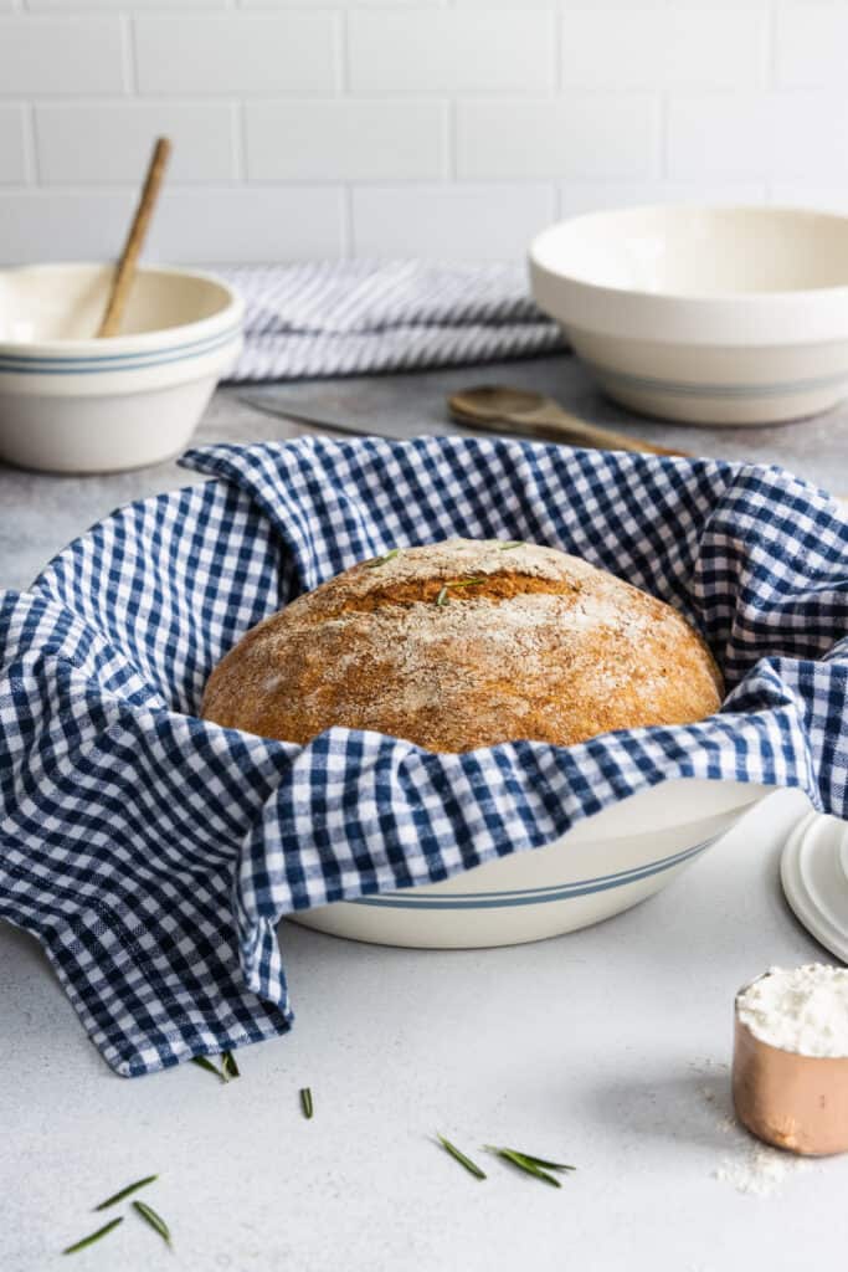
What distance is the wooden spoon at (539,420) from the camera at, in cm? 142.3
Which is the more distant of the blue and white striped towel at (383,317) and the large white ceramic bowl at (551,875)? blue and white striped towel
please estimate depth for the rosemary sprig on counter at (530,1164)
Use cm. 76.7
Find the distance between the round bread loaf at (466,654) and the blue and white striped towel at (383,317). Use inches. 32.2
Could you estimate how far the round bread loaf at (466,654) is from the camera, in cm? 86.7
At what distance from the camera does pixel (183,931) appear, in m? 0.850
